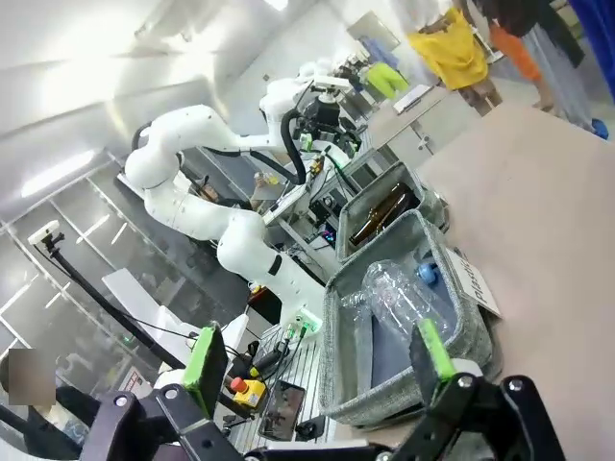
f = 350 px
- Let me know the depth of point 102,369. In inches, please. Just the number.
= 90.1
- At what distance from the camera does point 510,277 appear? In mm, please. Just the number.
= 429
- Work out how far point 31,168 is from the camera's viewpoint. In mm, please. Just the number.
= 2146
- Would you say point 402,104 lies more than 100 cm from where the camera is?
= yes
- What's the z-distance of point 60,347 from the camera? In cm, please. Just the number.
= 203.3
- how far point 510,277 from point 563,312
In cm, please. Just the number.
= 11.4
